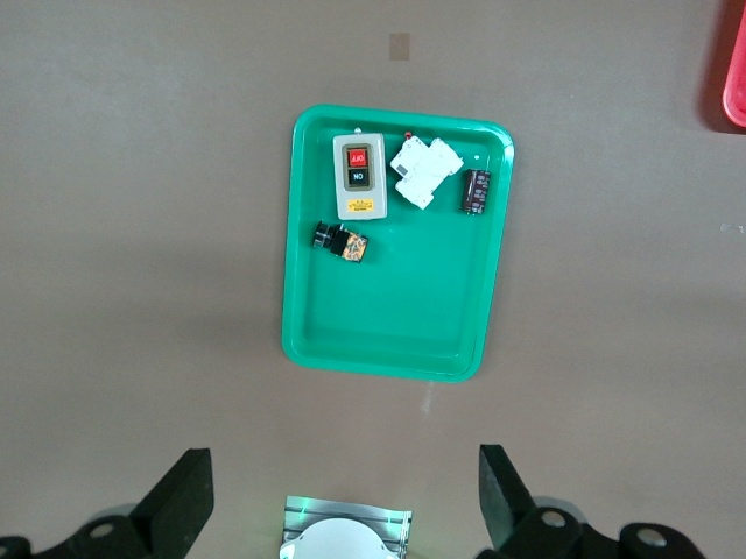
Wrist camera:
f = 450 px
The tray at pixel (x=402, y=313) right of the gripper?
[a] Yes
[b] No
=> [a] Yes
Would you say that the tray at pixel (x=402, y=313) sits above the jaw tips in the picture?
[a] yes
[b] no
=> [a] yes
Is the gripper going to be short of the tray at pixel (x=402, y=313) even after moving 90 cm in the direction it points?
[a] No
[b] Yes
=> [a] No
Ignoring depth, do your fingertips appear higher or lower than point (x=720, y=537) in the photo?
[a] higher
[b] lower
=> [a] higher
